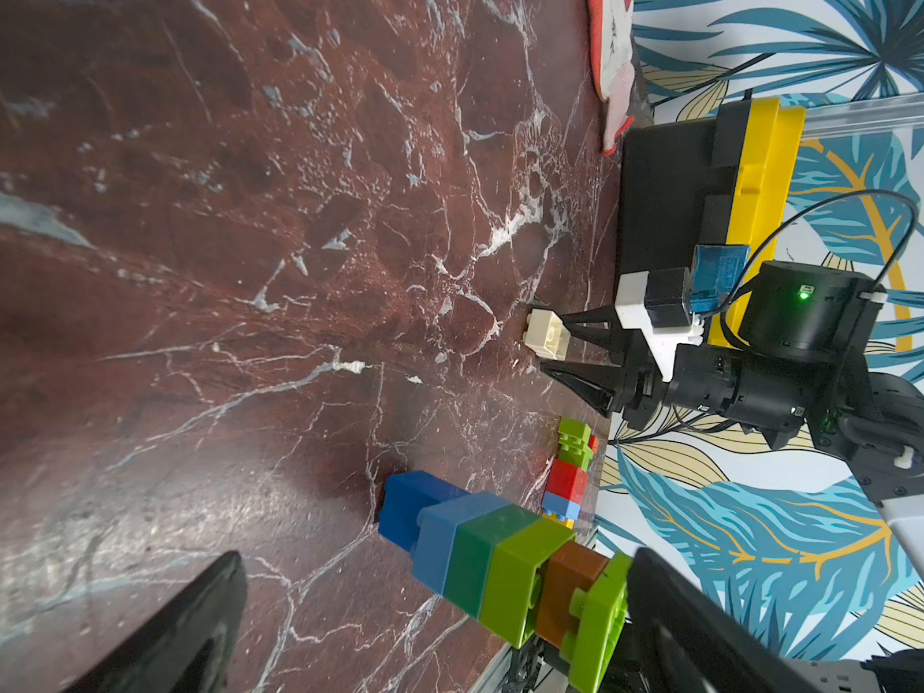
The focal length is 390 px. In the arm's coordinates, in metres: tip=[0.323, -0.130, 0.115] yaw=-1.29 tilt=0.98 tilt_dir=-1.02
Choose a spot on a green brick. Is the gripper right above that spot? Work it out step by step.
Green brick: pixel (513, 593)
Spot straight below the gripper: (229, 447)
Offset right in the picture ≈ 0.059 m
Offset up in the picture ≈ -0.059 m
Picture right, in the arm's axes = (cos(yaw), sin(yaw)) = (cos(-1.29), sin(-1.29)) = (0.277, -0.961)
Picture up, in the arm's axes = (-sin(yaw), cos(yaw)) = (0.961, 0.277)
Move = offset right · picture right + offset up · picture up = 0.059 · (0.277, -0.961) + (-0.059) · (0.961, 0.277) = (-0.040, -0.073) m
Goal = tip + move = (0.323, -0.130) + (-0.040, -0.073) = (0.283, -0.203) m
Distance to move = √((-0.040)² + (-0.073)²) = 0.083 m
Lined up (within 0.02 m)? 0.083 ≥ 0.02, so no
